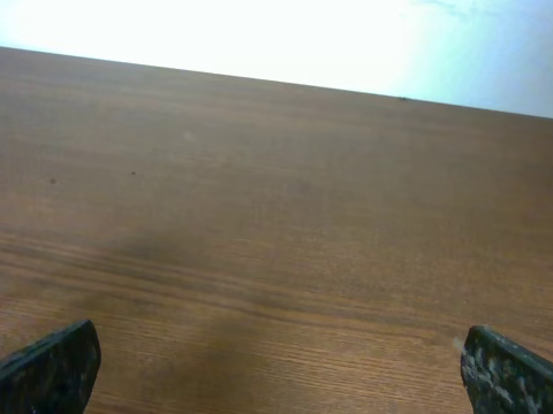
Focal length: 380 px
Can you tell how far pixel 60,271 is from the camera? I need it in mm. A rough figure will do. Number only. 269
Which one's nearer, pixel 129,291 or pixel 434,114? pixel 129,291
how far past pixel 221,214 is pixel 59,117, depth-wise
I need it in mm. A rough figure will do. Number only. 111
